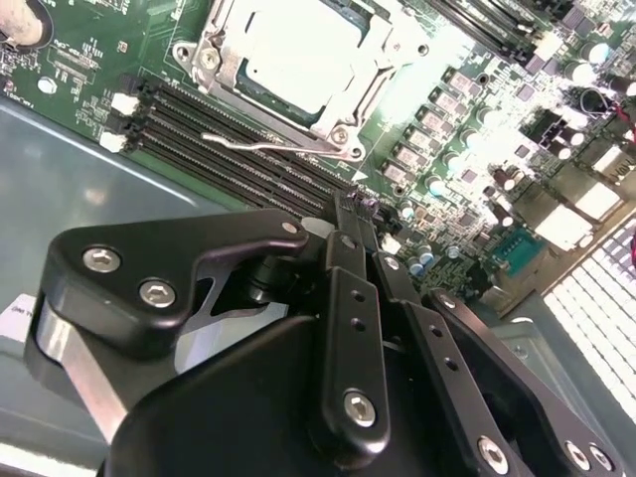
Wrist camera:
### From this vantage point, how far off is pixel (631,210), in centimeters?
17.8

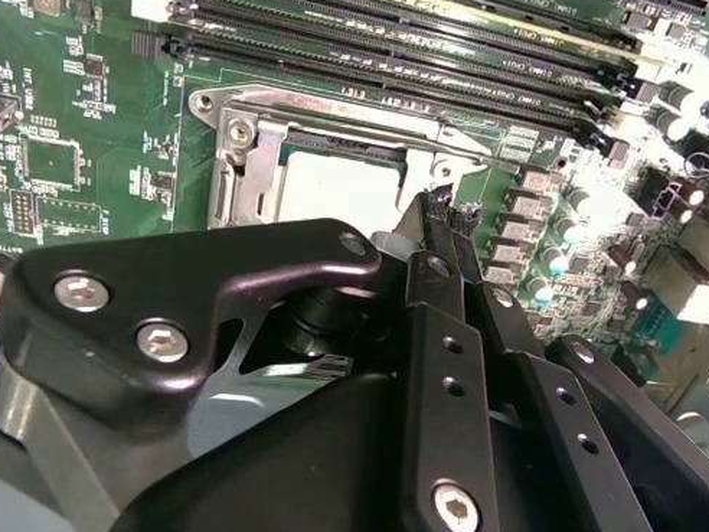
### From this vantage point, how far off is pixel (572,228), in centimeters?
21.1

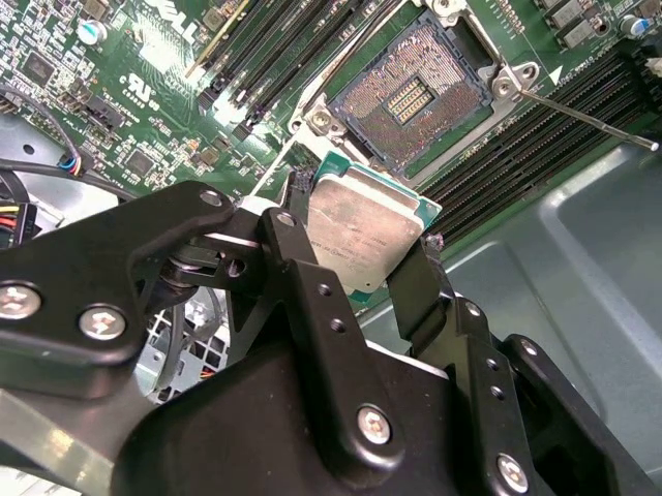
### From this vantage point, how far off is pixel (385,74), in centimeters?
18.4

